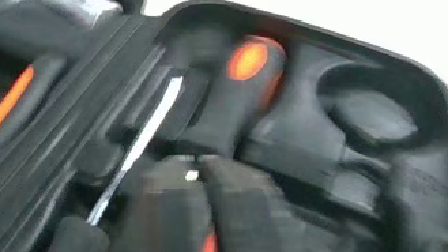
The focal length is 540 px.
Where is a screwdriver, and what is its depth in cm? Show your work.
Location: (245, 83)
Opposite edges: (212, 86), (255, 113)
Size in pixels = √((255 - 212)² + (113 - 86)²) = 51 px
Real size ≈ 2.1 cm
Distance from the camera = focal length · real size / size in pixels = 540 · 2.1 / 51 = 22.2 cm
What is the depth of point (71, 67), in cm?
21.3
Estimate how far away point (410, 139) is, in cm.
22.2
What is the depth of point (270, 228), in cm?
6.8
